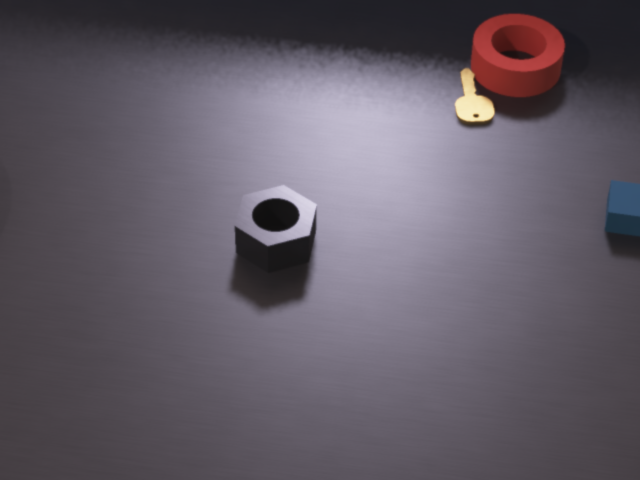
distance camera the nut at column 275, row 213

about 81.4 cm

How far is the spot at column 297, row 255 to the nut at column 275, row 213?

about 3.1 cm

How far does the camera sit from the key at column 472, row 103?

about 88.5 cm

